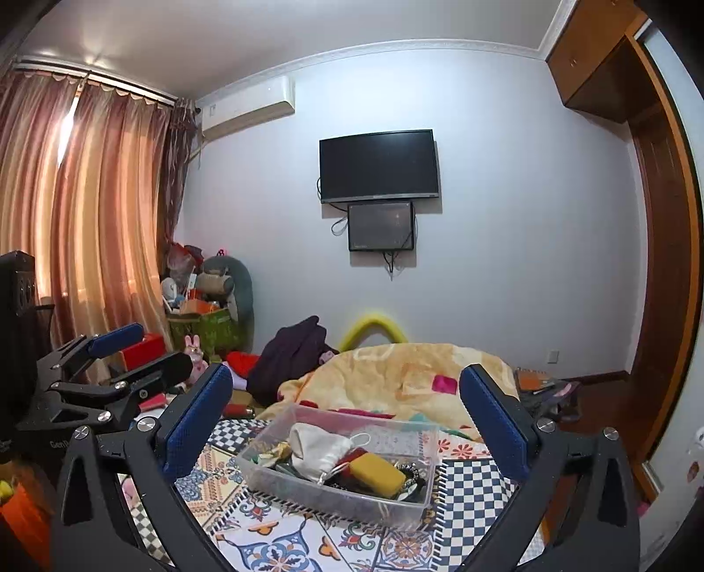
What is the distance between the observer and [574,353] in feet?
4.48

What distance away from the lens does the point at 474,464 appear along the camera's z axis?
1.082 ft

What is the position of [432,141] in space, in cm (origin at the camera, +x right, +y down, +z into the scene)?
(52.4, -89.6, 138.2)

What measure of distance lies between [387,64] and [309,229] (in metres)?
1.35

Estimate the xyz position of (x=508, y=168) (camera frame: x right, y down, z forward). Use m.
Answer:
(1.016, -0.761, 1.337)

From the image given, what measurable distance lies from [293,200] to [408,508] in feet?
5.92

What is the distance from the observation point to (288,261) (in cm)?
183.2

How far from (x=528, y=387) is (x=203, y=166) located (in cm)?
285.2

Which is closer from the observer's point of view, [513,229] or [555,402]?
[555,402]

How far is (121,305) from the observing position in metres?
1.38

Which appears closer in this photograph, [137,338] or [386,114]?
[137,338]

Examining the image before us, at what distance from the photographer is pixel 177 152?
69.40 inches

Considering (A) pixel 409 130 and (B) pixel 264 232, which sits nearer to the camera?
(A) pixel 409 130

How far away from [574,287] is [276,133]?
234.1 cm

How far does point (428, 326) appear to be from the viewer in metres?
1.64

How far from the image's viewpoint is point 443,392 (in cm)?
74.8

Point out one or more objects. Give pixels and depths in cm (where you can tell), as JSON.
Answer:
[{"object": "white drawstring pouch", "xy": [319, 449], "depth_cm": 30.8}, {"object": "yellow sponge-like block", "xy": [374, 471], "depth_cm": 26.9}, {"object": "clear plastic bin", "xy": [423, 500]}]

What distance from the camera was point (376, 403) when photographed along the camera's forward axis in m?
0.78
